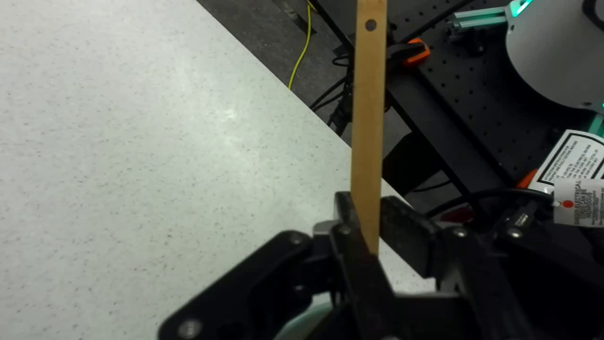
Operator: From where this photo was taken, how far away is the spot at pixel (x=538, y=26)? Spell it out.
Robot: Thirty-nine centimetres.
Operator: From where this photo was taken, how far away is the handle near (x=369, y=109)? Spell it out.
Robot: Sixteen centimetres.
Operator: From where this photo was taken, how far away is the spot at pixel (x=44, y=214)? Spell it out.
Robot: Twenty-six centimetres.
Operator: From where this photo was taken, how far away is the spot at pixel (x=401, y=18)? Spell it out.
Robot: Forty-five centimetres.
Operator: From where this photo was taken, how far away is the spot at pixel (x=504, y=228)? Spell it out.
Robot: Thirty-four centimetres.
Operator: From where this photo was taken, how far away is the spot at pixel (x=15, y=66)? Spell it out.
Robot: Thirty centimetres.
